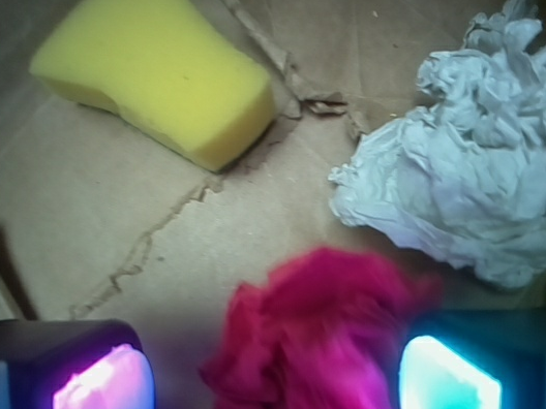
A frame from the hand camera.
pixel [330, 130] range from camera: 4.1 in
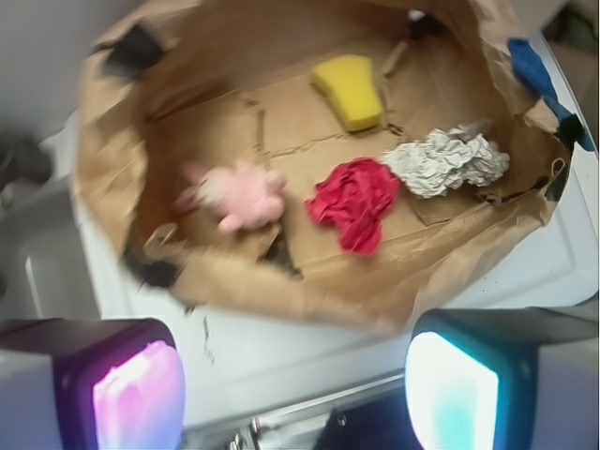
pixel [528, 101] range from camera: 5.8 in
